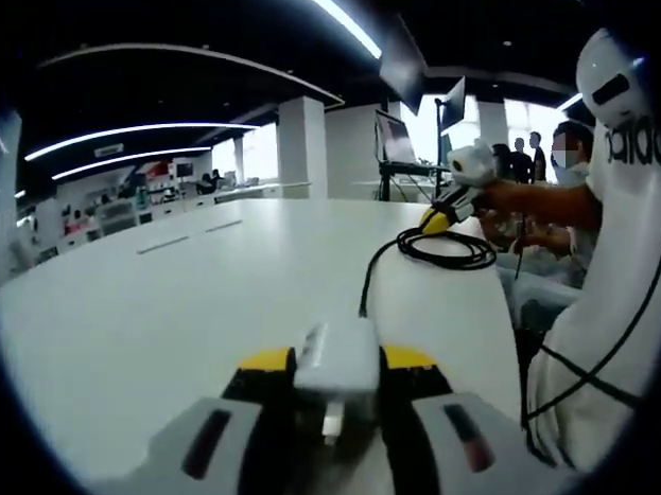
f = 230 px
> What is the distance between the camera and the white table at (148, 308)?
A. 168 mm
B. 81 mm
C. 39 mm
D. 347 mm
A
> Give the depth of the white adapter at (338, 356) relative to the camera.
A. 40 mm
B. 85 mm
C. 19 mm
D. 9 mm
B
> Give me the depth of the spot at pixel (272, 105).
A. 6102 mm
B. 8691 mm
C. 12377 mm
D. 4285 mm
D
